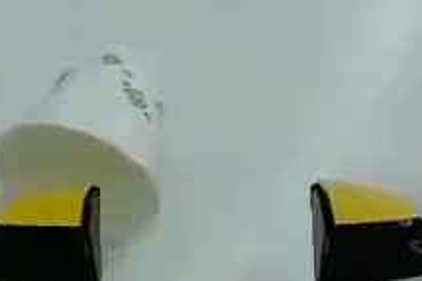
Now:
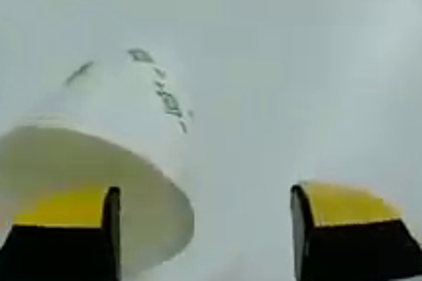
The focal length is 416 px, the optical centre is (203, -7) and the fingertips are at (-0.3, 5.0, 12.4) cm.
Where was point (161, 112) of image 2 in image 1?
[128, 106]
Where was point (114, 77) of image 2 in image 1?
[88, 81]
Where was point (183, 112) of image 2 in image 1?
[148, 104]
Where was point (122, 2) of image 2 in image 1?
[103, 11]
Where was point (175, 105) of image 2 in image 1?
[141, 98]
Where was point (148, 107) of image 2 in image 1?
[117, 103]
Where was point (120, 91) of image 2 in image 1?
[92, 92]
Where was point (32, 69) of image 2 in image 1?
[20, 81]
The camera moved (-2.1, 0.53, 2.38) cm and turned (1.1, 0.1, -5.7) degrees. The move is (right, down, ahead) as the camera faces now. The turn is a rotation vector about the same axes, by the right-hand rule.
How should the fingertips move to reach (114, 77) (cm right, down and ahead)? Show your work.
In image 1: (88, 81)
Lens distortion: too large to triangulate
Depth: about 14.6 cm
Right of the camera = (x - centre x) * depth / focal length = (114 - 203) * 14.6 / 416 = -3.1 cm
Down from the camera = (y - centre y) * depth / focal length = (77 - (-7)) * 14.6 / 416 = 2.9 cm
Offset = (right, down, depth) - fingertips = (-3.1, 2.9, 14.6) - (-0.3, 5.0, 12.4) = (-2.8, -2.1, 2.2) cm
If I closed now, would that point be between the fingertips? no
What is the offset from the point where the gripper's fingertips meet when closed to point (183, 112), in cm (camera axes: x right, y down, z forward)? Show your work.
In image 1: (148, 104)
Lens distortion: small
With the camera's turn undone = (148, 104) rotated by (-1.1, -0.1, 5.7) degrees = (136, 107)
Parallax in x = 136 - 183 = -47 px
Pixels from centre = 136 - 203 = -67 px
Depth = (focal length * move right - pixels from centre * move ahead) / parallax = (416 * (-2.1) - (-67) * 2.38) / (-47) = (-873.6 - (-159.46)) / (-47) = -714.14 / (-47) = 15.2 cm
Right of the camera: about -0.8 cm
Down from the camera: about 4.5 cm
Offset = (right, down, depth) - fingertips = (-0.8, 4.5, 15.2) - (-0.3, 5.0, 12.4) = (-0.5, -0.5, 2.8) cm
If I closed now, would that point be between the fingertips? no
